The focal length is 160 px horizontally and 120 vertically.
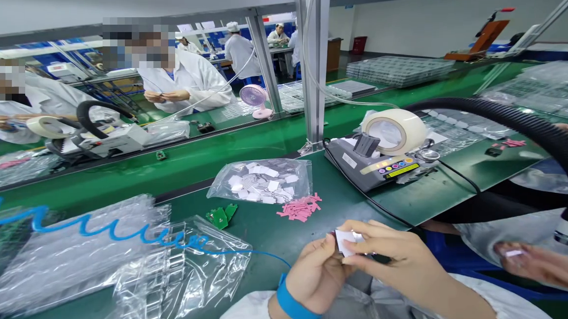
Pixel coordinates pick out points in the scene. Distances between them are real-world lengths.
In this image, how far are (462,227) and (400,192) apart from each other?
0.459 m

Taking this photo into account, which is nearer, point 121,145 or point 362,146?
point 362,146

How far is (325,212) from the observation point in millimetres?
392

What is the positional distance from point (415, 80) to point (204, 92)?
1.230m

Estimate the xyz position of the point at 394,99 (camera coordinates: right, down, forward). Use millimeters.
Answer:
(698, -505, 914)

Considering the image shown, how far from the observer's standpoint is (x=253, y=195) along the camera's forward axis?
0.447m

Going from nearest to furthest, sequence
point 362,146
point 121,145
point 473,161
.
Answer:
1. point 362,146
2. point 473,161
3. point 121,145

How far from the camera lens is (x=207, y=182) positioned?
53.4 centimetres

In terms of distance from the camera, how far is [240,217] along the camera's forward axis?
417 mm

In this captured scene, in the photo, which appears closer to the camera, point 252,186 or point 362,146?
point 362,146

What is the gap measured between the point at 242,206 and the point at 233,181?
10.9 cm

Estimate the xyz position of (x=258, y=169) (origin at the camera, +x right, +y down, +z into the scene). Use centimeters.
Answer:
(-7.6, 4.1, 47.9)

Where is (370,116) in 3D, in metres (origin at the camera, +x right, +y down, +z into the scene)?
(0.185, -0.122, 0.317)

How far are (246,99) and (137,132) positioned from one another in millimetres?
497

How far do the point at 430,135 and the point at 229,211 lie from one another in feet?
1.986

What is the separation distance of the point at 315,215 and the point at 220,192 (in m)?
0.270

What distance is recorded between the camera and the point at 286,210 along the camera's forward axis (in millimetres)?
403

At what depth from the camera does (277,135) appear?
893mm

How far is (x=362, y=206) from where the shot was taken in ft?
1.301

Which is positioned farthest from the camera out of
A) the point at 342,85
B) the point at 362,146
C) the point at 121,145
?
the point at 342,85

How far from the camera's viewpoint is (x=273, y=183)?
1.467ft

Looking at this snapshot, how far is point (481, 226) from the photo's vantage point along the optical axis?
0.504 m
